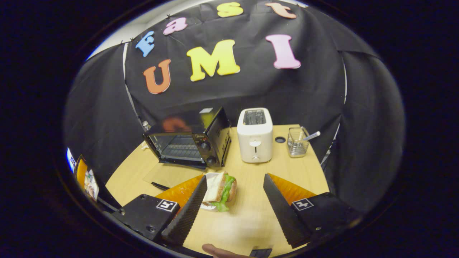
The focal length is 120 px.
How wide should I open the fingers to get around the cream toaster?
122 mm
